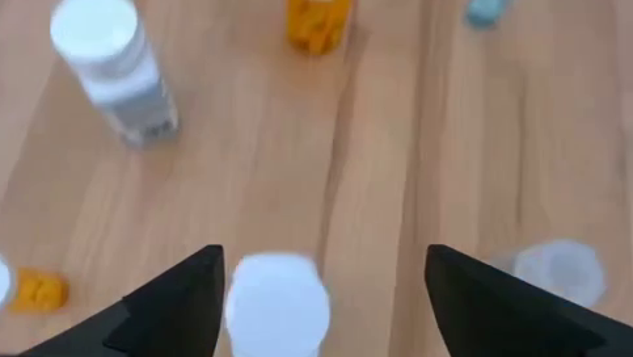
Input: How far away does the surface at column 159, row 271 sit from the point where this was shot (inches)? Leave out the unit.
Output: 9.2
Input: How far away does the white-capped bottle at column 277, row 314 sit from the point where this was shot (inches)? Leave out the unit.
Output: 6.1
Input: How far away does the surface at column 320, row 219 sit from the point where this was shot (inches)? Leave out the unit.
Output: 9.9
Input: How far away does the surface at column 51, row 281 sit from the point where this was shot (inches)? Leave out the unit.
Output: 8.3
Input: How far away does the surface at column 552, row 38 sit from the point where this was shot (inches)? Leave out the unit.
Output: 12.2
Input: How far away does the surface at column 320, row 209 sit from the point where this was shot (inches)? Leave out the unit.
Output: 10.0
